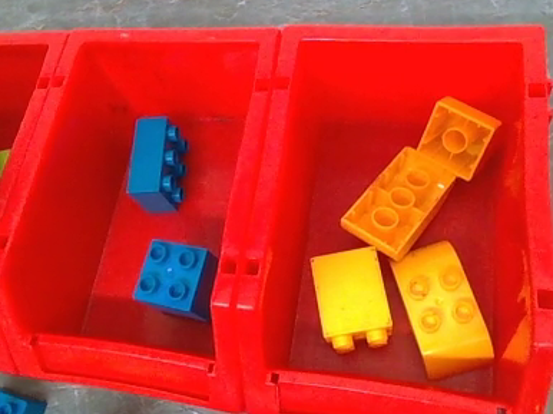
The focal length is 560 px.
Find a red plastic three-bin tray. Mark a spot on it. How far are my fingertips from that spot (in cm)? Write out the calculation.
Where the fingertips would meet: pixel (274, 393), depth: about 9.3 cm
Red plastic three-bin tray: pixel (292, 115), depth: about 26.8 cm
Forward = object depth - fingertip depth = 26.8 - 9.3 = 17.5 cm
Right of the fingertips: about 1.0 cm
Down from the fingertips: about -6.7 cm
Total distance = sqrt(forward^2 + right^2 + down^2) = sqrt(17.5^2 + 1.0^2 + (-6.7)^2) = 18.8 cm
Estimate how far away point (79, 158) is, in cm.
31.0
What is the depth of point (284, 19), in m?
0.380
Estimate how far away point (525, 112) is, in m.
0.233
